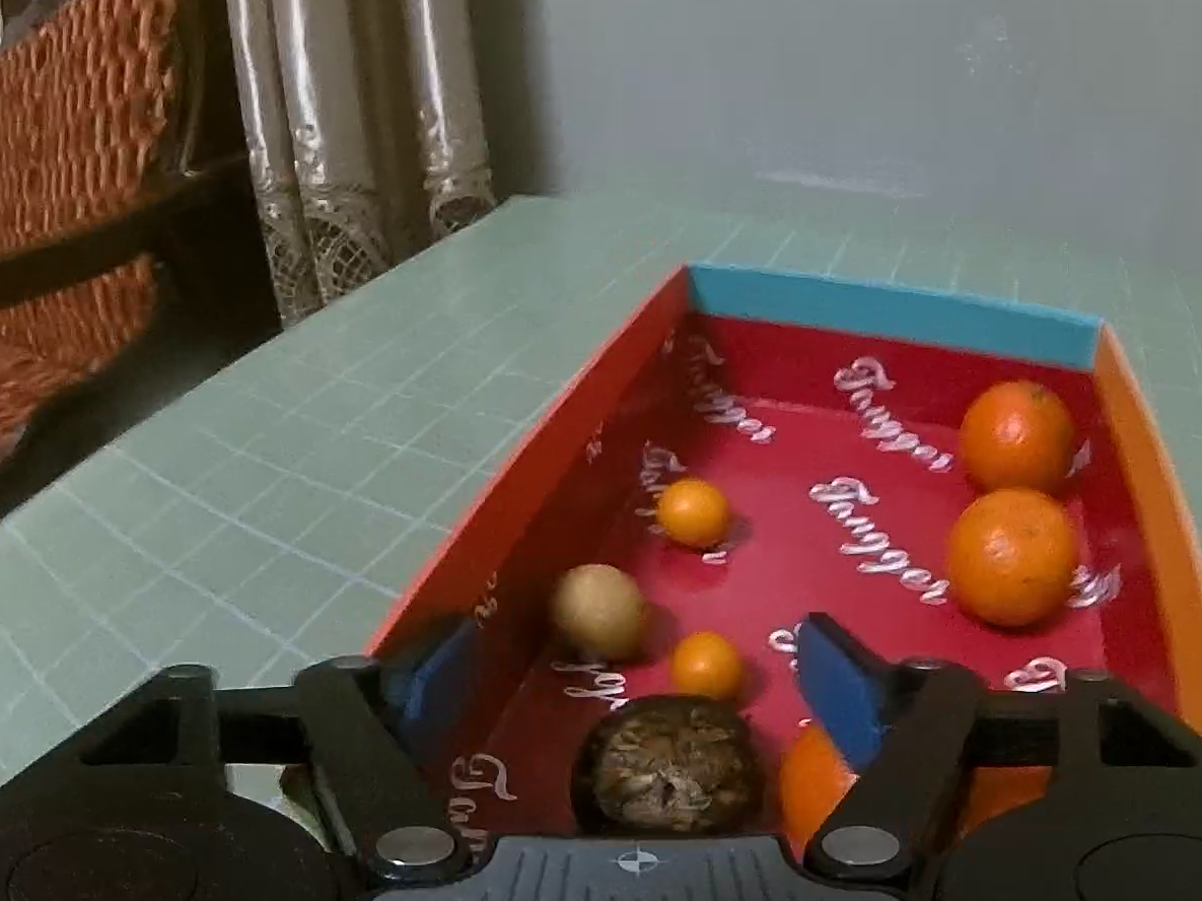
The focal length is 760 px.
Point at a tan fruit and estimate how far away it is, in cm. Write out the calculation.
Position in the image: (599, 612)
Edges: (553, 596), (646, 627)
Size in pixels = √((646 - 553)² + (627 - 596)²) = 98 px
True size ≈ 2.6 cm
Distance from the camera = focal length · true size / size in pixels = 760 · 2.6 / 98 = 20.2 cm
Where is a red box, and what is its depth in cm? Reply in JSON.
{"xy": [1168, 515], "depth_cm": 16.1}
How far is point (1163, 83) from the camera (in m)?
0.374
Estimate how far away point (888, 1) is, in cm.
44.4
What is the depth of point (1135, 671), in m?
0.160
